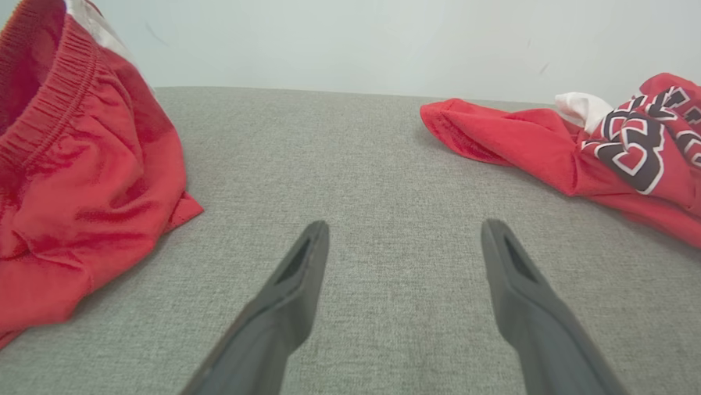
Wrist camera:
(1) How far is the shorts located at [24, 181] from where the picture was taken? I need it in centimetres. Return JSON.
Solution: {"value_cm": 21.9}
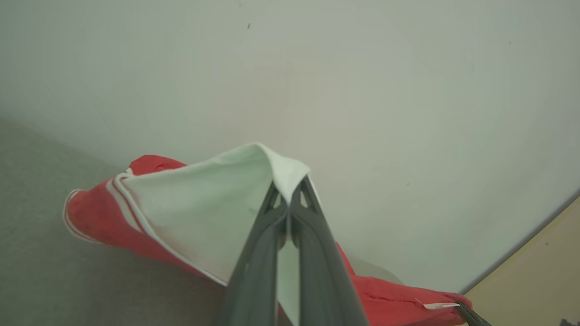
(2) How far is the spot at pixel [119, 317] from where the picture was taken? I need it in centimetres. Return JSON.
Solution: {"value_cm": 17.8}
